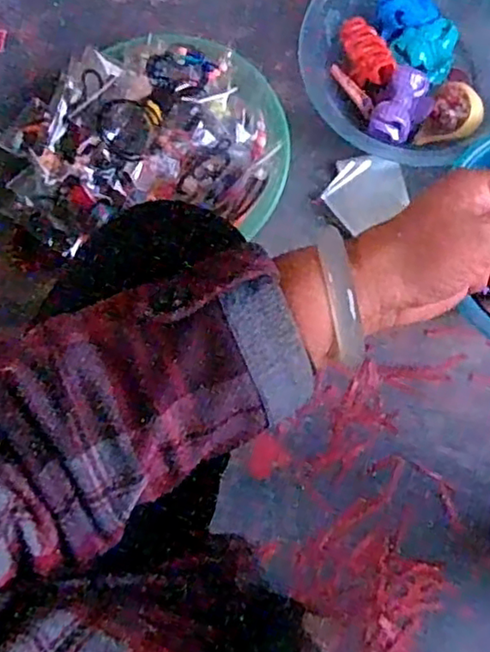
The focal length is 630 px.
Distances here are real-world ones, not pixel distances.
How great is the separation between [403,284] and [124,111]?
1.170 feet

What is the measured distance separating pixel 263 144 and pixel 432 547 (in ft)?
1.691

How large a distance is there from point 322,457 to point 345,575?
13.1cm

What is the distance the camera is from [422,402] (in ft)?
2.600

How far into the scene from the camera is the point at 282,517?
798 mm

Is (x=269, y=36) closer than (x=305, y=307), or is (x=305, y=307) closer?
(x=305, y=307)

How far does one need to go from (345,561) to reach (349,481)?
3.43 inches

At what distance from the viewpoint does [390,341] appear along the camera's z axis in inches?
31.21

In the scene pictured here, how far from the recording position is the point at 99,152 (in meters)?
0.563

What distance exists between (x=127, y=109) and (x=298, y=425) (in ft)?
1.433

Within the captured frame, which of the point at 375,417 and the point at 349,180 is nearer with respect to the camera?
the point at 349,180

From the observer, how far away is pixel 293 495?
2.629ft

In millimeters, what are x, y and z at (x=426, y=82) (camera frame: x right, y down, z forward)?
(193, -258, 620)

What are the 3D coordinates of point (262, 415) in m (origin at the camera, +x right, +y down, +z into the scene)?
(0.010, 0.042, 0.326)

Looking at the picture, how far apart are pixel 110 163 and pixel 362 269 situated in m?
0.330

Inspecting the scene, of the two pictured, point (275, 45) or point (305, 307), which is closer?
point (305, 307)

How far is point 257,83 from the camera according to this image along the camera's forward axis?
578mm

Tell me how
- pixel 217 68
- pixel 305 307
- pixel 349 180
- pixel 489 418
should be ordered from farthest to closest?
1. pixel 489 418
2. pixel 349 180
3. pixel 217 68
4. pixel 305 307

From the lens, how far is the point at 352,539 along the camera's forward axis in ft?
2.603

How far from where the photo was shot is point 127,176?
556mm

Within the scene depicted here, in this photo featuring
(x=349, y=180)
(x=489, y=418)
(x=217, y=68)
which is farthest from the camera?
(x=489, y=418)

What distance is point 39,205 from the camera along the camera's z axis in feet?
1.958

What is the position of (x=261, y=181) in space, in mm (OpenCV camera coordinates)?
(16, -133, 558)
